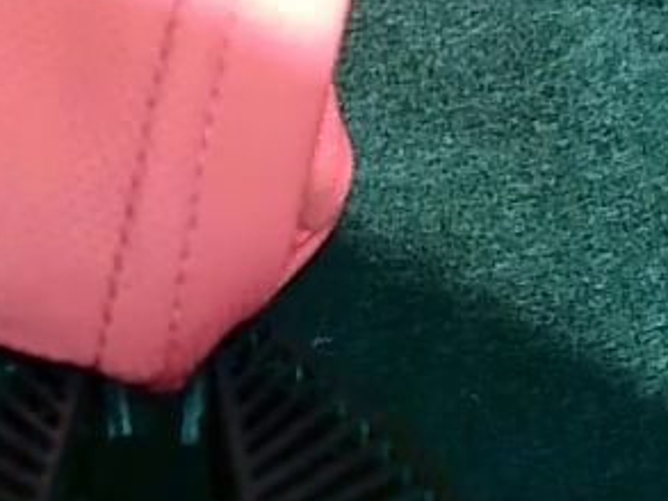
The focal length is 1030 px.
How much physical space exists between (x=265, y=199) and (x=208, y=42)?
0.02 meters

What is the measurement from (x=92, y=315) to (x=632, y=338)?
0.365 feet

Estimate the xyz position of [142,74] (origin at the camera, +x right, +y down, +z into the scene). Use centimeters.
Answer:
(-2.1, -1.9, 11.0)

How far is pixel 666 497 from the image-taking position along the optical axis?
0.680ft

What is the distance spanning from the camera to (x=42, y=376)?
0.11m

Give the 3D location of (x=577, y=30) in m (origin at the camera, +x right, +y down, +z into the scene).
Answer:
(0.039, -0.036, 0.173)

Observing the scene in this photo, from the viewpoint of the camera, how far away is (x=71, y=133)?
4.35 inches

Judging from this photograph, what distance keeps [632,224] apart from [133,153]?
104 millimetres

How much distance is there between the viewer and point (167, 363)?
118mm

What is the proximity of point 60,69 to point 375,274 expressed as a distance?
0.279ft

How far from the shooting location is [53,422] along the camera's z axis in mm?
107

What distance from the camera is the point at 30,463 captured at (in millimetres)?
99

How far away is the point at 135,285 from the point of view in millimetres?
116

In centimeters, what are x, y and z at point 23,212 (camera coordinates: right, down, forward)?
(-3.4, -0.4, 11.2)

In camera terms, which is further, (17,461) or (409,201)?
(409,201)

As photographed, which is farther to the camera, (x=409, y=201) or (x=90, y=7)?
(x=409, y=201)

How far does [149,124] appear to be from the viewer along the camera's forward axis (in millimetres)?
111

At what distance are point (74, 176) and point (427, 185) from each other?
0.08 metres

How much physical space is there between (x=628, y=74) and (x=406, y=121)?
0.04 m

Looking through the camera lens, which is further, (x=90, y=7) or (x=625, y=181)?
(x=625, y=181)

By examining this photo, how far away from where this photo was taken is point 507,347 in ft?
0.63
